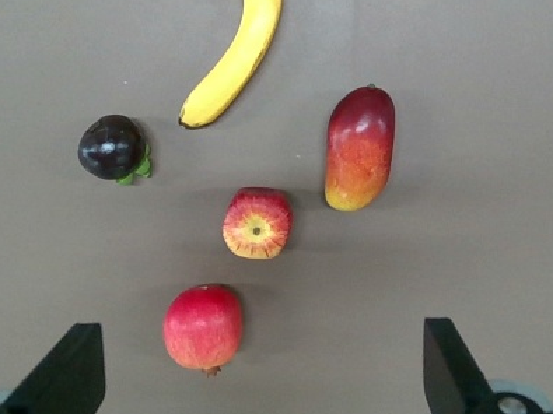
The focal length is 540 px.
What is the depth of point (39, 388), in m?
0.116
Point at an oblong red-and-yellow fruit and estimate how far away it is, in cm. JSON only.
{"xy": [360, 147], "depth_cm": 49.3}
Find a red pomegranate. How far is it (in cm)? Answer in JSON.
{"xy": [202, 326], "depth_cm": 50.6}
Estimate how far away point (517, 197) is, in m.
0.552
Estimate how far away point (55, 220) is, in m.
0.563
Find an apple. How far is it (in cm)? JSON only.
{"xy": [258, 224], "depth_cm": 49.5}
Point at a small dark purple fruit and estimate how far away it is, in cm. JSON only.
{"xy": [112, 147], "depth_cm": 49.9}
